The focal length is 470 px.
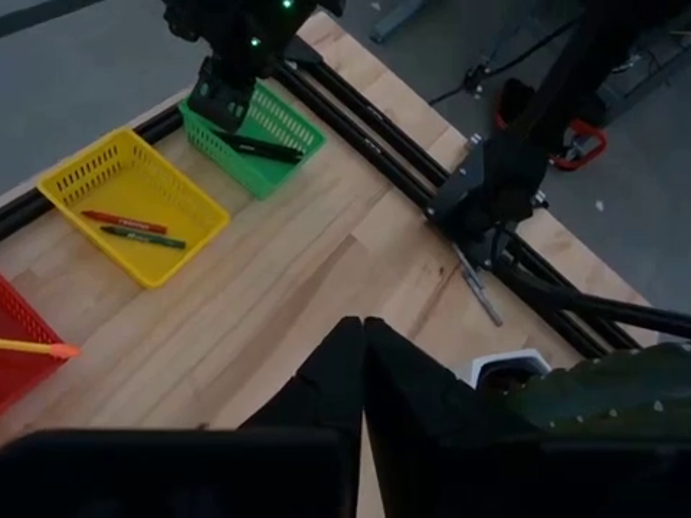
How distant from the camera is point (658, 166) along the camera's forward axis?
2623 mm

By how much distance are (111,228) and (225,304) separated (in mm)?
144

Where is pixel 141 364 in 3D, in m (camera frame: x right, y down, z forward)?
(-0.200, 0.104, 0.447)

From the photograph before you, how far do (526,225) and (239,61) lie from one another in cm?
50.7

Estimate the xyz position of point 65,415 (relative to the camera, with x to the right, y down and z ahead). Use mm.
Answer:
(-253, 141, 405)

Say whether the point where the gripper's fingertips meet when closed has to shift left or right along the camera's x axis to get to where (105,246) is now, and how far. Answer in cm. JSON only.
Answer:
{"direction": "left", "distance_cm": 23.7}

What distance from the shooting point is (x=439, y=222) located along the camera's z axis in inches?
25.73

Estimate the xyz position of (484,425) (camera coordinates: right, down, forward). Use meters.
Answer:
(0.018, 0.022, 0.061)

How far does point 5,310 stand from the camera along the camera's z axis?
1.334ft

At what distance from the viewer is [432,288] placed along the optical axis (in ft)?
2.053

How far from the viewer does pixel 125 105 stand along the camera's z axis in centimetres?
151.2

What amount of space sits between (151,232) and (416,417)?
1.609ft

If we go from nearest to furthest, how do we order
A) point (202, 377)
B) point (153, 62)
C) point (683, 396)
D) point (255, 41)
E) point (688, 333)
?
point (683, 396) → point (255, 41) → point (202, 377) → point (688, 333) → point (153, 62)

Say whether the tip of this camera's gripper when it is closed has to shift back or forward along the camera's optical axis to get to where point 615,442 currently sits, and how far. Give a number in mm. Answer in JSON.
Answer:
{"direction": "back", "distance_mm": 73}

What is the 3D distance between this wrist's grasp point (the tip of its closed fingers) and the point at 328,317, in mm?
444

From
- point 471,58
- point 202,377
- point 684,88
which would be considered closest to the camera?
point 202,377

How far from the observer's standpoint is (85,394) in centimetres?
41.7

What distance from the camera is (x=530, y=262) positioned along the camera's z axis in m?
0.690

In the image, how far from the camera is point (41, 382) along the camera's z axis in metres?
0.398

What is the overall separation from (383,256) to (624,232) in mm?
2079

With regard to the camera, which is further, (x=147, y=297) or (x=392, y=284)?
(x=392, y=284)

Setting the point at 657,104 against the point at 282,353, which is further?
the point at 657,104

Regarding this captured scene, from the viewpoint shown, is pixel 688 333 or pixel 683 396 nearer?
pixel 683 396

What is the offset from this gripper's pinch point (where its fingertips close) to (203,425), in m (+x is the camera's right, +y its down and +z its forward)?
(-0.144, 0.142, 0.337)

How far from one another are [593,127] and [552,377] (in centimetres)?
208.3

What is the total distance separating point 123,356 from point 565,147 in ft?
7.236

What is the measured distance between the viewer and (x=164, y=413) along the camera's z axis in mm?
438
